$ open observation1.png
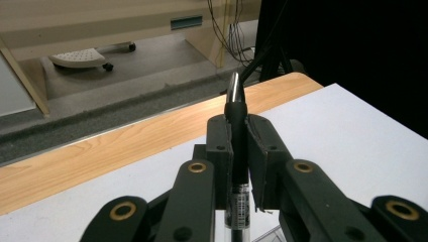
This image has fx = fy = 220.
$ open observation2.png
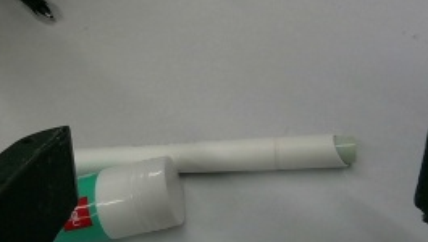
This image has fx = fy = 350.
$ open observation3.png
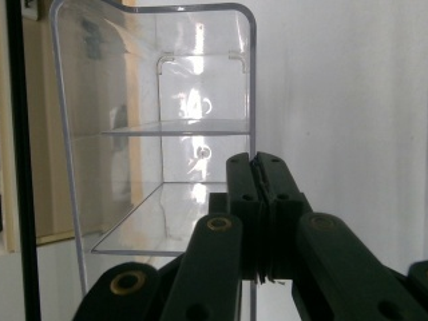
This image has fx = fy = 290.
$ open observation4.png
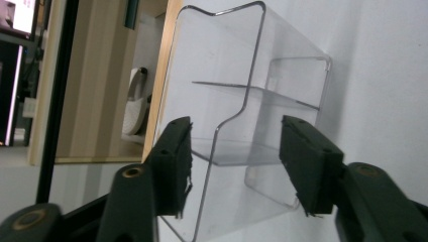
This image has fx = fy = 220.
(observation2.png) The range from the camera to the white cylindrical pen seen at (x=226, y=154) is 14.3 centimetres.
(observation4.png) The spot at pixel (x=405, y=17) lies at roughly 13.6 centimetres from the camera.
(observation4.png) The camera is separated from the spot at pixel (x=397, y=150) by 13.1 centimetres.
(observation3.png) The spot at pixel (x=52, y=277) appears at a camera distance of 122.5 centimetres.
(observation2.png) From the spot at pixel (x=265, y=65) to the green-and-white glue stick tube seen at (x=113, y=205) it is 10.0 centimetres.
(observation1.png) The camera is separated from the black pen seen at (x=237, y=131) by 9.3 centimetres.
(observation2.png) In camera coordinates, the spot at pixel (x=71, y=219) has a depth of 12.0 centimetres.
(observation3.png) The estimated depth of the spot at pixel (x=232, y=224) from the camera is 7.1 centimetres.
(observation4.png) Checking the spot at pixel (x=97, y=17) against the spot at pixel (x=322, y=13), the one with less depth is the spot at pixel (x=322, y=13).
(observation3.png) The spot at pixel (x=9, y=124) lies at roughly 116.9 centimetres from the camera.
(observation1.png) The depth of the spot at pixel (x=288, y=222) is 6.7 centimetres.
